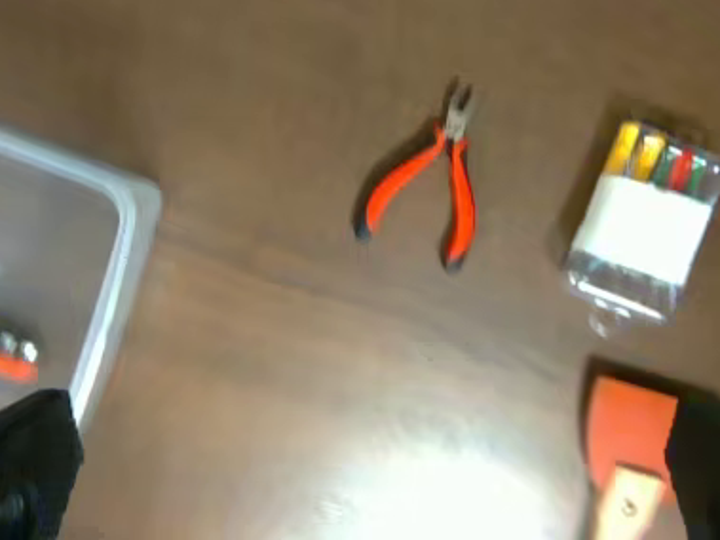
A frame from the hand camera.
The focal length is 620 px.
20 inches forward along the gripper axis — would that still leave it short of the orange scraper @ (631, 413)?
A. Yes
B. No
B
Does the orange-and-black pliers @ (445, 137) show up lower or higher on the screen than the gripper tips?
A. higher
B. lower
A
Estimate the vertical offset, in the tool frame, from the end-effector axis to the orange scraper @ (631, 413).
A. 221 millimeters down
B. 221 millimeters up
A
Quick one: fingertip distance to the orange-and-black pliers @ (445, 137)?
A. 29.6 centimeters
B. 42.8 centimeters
A
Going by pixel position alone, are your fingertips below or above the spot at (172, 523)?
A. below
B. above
B
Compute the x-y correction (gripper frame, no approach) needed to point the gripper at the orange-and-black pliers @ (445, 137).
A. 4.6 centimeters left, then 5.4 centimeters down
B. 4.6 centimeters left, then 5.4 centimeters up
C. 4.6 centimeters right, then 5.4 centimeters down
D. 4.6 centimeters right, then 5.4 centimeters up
C
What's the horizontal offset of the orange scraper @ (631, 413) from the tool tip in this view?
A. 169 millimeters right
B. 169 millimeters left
A
